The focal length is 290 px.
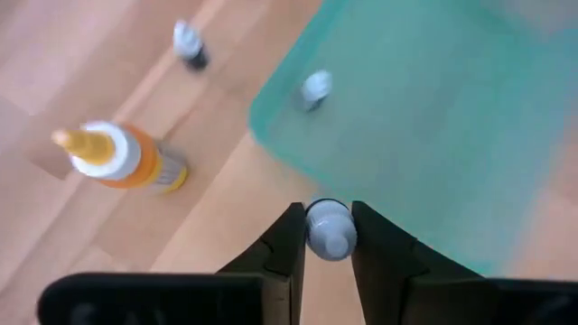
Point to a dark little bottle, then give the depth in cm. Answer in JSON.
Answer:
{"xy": [189, 47], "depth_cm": 21.2}

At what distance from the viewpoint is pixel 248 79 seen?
0.242 metres

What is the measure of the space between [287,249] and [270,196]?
165 mm

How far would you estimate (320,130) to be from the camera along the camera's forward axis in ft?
0.794

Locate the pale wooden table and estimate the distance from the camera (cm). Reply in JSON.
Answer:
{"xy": [73, 54], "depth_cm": 22.7}

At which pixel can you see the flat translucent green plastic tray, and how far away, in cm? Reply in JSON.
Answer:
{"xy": [433, 126], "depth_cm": 25.4}

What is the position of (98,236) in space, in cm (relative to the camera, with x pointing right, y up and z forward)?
(-14.3, -5.2, 21.4)

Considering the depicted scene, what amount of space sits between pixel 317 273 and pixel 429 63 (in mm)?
208

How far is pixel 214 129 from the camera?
234mm

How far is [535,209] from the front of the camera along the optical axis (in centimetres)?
25.3

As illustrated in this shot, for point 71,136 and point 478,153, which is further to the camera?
point 478,153

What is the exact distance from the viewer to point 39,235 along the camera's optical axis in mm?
204

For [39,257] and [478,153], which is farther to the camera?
[478,153]

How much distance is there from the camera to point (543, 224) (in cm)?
25.2

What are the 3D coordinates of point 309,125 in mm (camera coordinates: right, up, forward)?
(15, 33, 242)

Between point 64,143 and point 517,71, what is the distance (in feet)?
1.147

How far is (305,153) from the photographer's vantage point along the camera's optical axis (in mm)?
238

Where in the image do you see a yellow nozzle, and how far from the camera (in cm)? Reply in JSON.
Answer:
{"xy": [94, 146], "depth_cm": 12.6}

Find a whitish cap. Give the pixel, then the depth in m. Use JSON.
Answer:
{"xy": [330, 229], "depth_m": 0.086}

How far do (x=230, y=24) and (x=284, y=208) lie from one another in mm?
161

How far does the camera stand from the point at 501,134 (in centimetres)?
26.1
